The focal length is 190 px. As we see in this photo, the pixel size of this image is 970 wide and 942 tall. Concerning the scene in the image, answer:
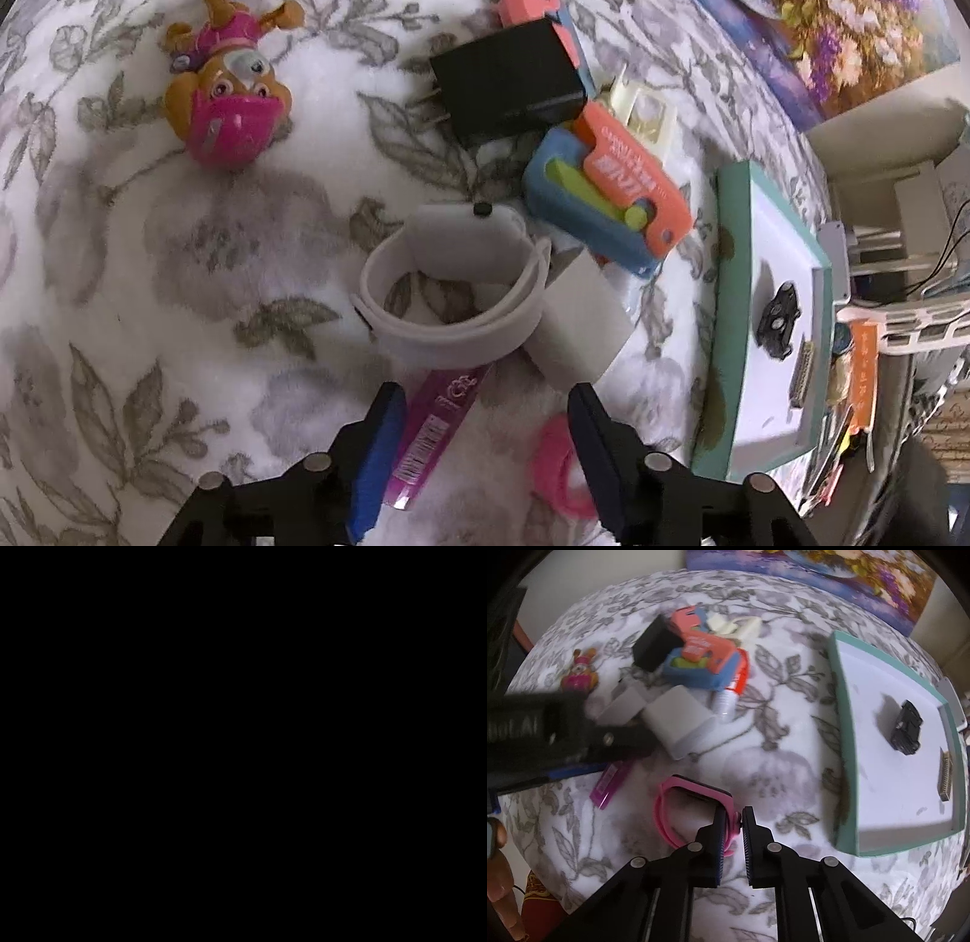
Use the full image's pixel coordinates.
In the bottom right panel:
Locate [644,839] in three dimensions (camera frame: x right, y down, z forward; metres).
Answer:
(-0.068, 0.060, 0.125)

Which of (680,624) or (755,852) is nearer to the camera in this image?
(755,852)

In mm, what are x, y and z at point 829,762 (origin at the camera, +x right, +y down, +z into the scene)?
(83, 0, 142)

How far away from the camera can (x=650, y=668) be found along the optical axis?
0.519 feet

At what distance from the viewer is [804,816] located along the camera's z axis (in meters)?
0.132

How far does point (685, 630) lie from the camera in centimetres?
15.8

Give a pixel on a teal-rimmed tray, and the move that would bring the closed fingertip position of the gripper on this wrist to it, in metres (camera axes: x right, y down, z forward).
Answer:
(843, 719), offset (0.096, -0.074, 0.008)

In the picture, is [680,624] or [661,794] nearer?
[661,794]

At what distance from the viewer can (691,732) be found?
11.9 centimetres

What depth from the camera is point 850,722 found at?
0.122m

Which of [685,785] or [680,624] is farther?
[680,624]

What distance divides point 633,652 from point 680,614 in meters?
0.078

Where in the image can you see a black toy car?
(907,728)

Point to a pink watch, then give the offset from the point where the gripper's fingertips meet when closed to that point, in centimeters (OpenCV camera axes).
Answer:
[696,800], offset (-2.8, -0.8, 0.5)

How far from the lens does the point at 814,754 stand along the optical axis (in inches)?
5.66

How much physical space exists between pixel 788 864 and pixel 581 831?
0.580 feet

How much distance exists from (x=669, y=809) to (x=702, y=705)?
0.080m

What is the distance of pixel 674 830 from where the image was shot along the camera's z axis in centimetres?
12.8

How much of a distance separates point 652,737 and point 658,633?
10.3 cm

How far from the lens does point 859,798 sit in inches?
5.20
